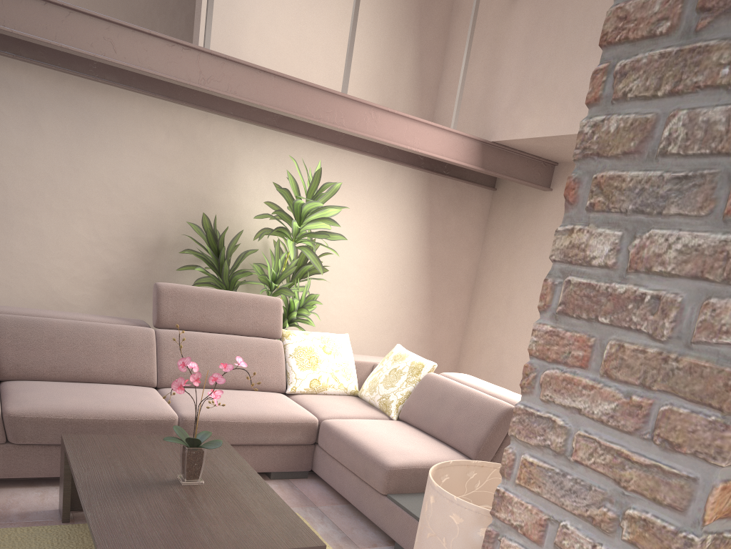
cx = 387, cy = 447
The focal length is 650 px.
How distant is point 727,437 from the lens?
821mm

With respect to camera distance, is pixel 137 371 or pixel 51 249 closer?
pixel 137 371

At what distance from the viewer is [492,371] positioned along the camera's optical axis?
5706 millimetres

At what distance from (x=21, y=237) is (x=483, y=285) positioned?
3.62 meters

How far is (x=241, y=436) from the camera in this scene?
3.47 metres

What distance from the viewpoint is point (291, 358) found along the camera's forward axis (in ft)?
13.5

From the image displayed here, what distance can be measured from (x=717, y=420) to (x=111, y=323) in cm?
353

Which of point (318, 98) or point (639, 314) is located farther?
point (318, 98)

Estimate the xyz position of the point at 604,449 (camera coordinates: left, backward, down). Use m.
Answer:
(-0.33, -0.98, 0.00)

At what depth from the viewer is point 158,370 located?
368cm

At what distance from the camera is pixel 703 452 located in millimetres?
847

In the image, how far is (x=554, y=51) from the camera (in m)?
4.18

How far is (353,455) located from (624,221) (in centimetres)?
247

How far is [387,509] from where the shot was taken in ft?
10.1

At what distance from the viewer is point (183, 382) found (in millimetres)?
2329

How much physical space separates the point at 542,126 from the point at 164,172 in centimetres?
254

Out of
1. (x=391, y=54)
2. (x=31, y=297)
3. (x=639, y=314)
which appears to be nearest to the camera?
(x=639, y=314)

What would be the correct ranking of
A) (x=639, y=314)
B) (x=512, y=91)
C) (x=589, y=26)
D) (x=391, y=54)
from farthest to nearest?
(x=391, y=54), (x=512, y=91), (x=589, y=26), (x=639, y=314)

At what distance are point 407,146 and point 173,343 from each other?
2.08 m

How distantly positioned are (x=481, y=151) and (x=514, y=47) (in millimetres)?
685

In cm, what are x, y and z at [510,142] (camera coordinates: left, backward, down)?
(-88, -463, -218)

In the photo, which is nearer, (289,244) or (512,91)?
(289,244)

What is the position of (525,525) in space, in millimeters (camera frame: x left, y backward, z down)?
(-239, -1126, 135)
